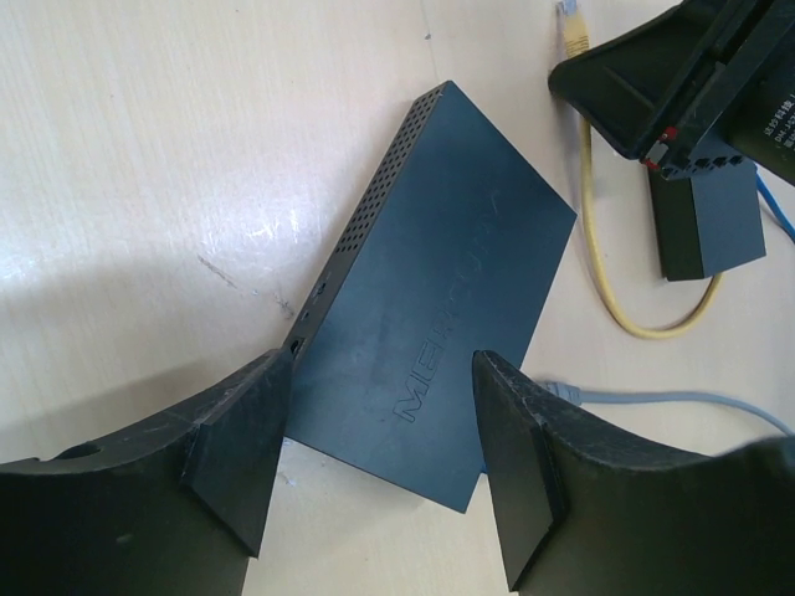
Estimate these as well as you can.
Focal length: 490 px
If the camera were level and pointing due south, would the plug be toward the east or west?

west

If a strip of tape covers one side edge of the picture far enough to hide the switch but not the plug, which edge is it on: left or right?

left

